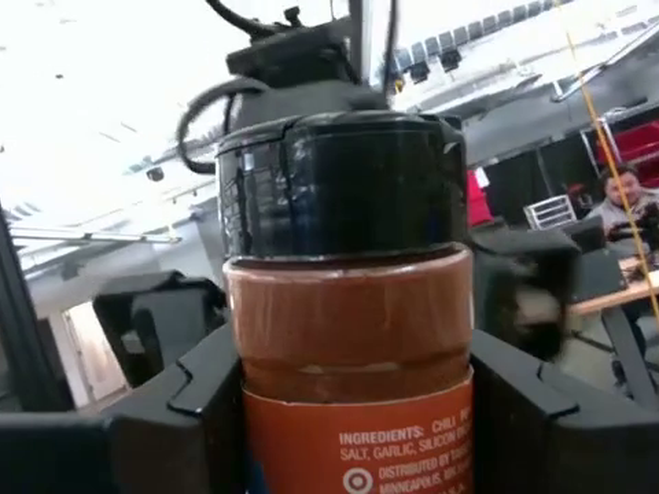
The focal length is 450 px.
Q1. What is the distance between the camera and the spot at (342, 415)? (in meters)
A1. 0.06

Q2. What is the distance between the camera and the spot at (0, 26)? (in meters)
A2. 2.38

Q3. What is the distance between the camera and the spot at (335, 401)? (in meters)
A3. 0.06

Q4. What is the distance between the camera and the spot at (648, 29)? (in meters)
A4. 4.28

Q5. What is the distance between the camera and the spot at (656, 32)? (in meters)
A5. 4.32

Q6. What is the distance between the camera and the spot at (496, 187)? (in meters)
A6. 4.60

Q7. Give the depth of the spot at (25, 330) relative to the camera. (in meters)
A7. 0.48

